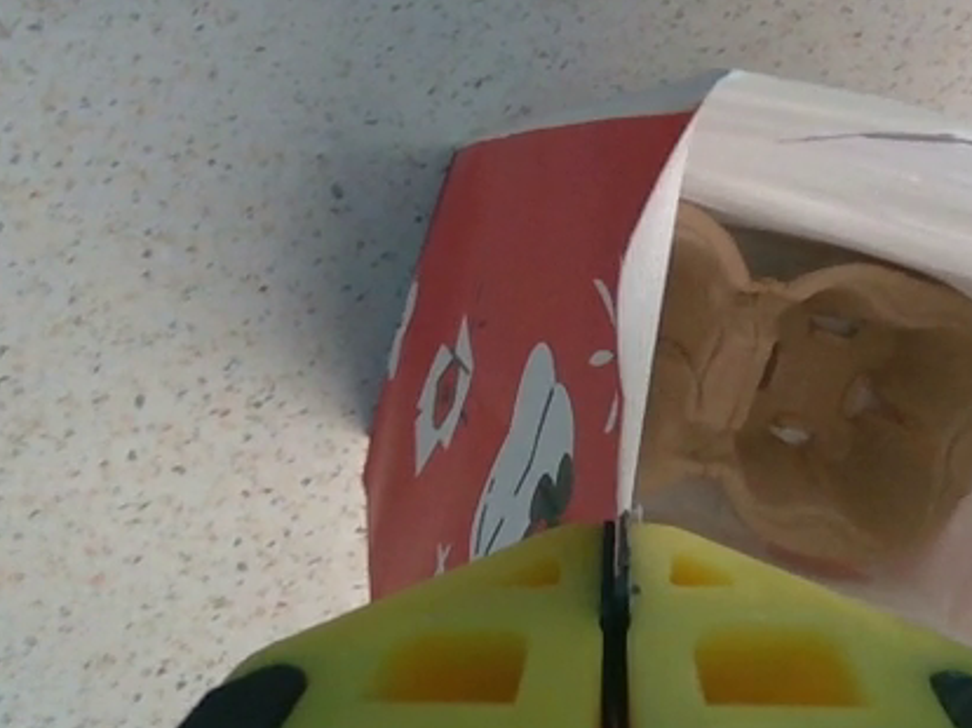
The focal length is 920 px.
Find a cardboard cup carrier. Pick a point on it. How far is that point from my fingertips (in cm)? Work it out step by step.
Where the fingertips would meet: pixel (615, 571), depth ≈ 9.3 cm
Cardboard cup carrier: pixel (815, 405), depth ≈ 35.5 cm
Ahead = object depth - fingertip depth = 35.5 - 9.3 = 26.2 cm
Right of the fingertips ≈ 8.1 cm
Down from the fingertips ≈ 3.1 cm
Distance = √(ahead² + right² + down²) = √(26.2² + 8.1² + 3.1²) = 27.6 cm
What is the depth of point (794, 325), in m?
0.35
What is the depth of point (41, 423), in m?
0.30
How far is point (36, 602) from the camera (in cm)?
30.0
